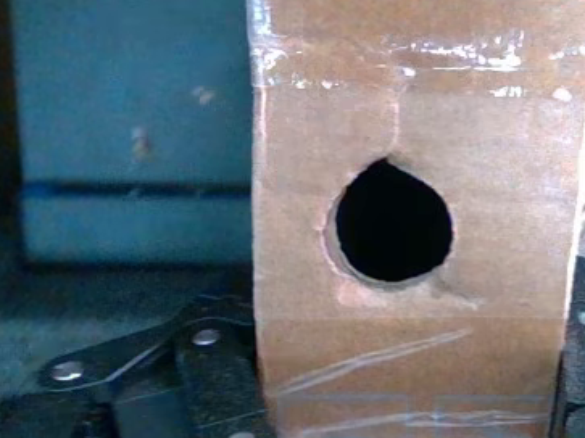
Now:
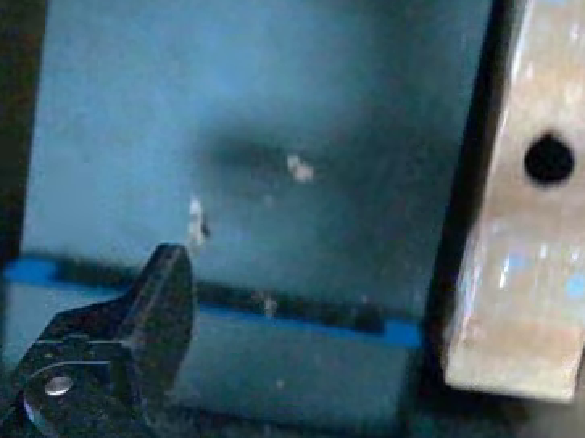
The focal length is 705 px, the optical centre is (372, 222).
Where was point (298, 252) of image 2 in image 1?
[212, 153]
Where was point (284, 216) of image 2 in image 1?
[198, 130]
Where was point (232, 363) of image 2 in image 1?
[179, 232]
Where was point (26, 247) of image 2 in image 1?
[28, 176]
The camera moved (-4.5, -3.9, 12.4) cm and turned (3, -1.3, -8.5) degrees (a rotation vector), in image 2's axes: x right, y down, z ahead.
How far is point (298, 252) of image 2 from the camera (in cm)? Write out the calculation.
In image 1: (212, 153)
Lens distortion: small
Corrected for the turn = (212, 153) rotated by (-3, 1.3, 8.5) degrees = (238, 169)
Parallax in y = 169 − 252 = -83 px
Pixels from centre = 169 − 222 = -53 px
Depth = (focal length × move down − pixels from centre × move ahead) / parallax = (705 × (-3.9) − (-53) × 12.4) / (-83) = (-2749.5 − (-657.2)) / (-83) = -2092.3 / (-83) = 25.2 cm
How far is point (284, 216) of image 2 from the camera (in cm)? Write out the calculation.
In image 1: (198, 130)
Lens distortion: small
Corrected for the turn = (198, 130) rotated by (-3, 1.3, 8.5) degrees = (228, 144)
Parallax in y = 144 − 216 = -72 px
Pixels from centre = 144 − 222 = -78 px
Depth = (focal length × move down − pixels from centre × move ahead) / parallax = (705 × (-3.9) − (-78) × 12.4) / (-72) = (-2749.5 − (-967.2)) / (-72) = -1782.3 / (-72) = 24.8 cm
